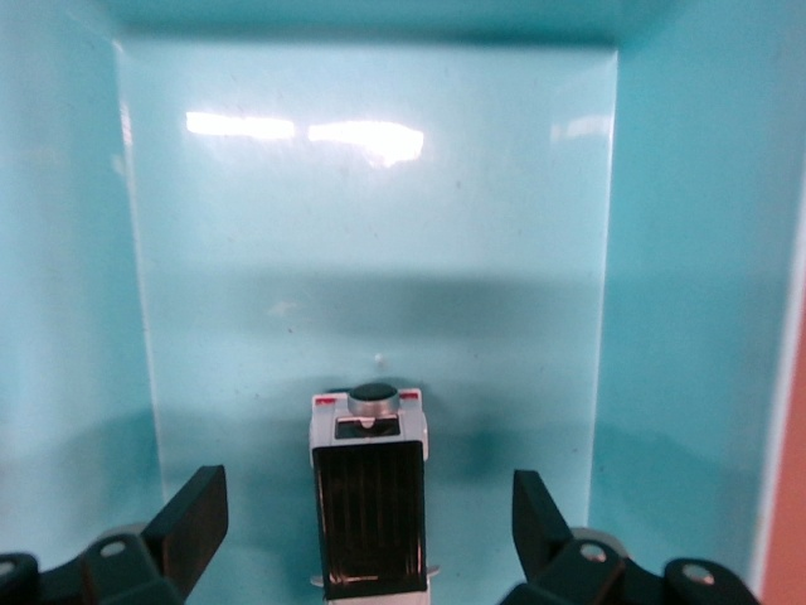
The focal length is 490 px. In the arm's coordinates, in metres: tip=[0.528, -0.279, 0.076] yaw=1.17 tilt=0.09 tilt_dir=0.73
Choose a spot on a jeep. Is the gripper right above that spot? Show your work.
Jeep: pixel (369, 506)
Where the gripper would land: (372, 450)
Offset right in the image ~ -0.002 m
Offset up in the image ~ -0.024 m
Image right, in the arm's axes = (cos(yaw), sin(yaw)) = (cos(1.17), sin(1.17)) = (0.390, 0.921)
Image up, in the arm's axes = (-sin(yaw), cos(yaw)) = (-0.921, 0.390)
Move = offset right * image right + offset up * image up = -0.002 * (0.390, 0.921) + (-0.024) * (-0.921, 0.390) = (0.021, -0.011) m
Target = tip + move = (0.528, -0.279) + (0.021, -0.011) = (0.549, -0.290) m
Length of the move = sqrt(0.021**2 + (-0.011)**2) = 0.024 m
Lined up (within 0.02 m)? 0.024 >= 0.02, so no
